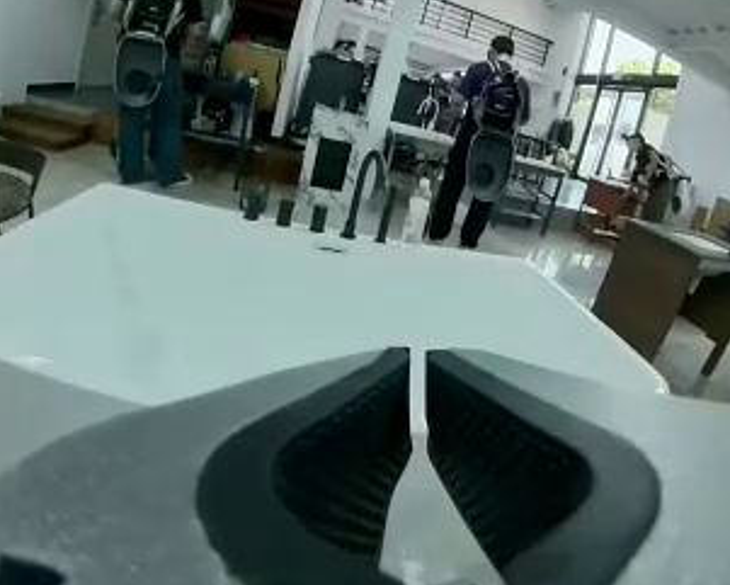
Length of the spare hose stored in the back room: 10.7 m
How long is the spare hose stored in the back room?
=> The spare hose is 10.7 m long.
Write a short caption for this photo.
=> Gripper over a white bathtub in a showroom-like workspace
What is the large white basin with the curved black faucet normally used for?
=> It is normally used for bathing.
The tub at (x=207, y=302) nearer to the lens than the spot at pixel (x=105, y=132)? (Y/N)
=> Y
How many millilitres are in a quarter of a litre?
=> 250 millilitres
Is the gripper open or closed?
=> Almost closed, with a narrow gap
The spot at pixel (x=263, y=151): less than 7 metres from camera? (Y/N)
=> Y
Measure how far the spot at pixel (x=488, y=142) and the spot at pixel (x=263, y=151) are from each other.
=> 2.05 metres
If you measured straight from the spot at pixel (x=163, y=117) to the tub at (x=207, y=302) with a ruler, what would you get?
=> 2.23 metres
